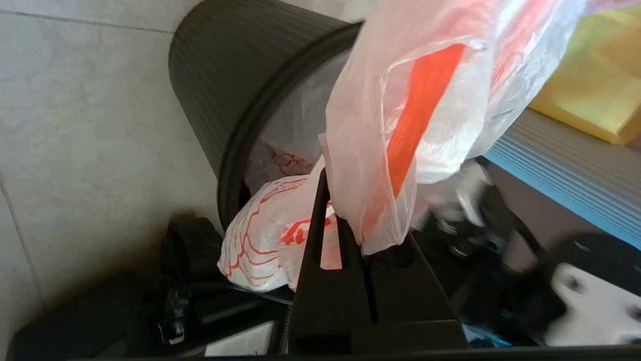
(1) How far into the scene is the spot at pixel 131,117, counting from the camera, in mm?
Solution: 413 mm
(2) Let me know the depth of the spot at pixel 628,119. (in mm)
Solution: 490 mm
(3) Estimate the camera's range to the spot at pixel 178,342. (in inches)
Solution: 14.3 in
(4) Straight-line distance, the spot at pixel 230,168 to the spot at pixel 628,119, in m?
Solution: 0.603 m
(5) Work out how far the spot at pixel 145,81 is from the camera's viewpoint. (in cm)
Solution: 39.7 cm
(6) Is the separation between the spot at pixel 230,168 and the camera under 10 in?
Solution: yes
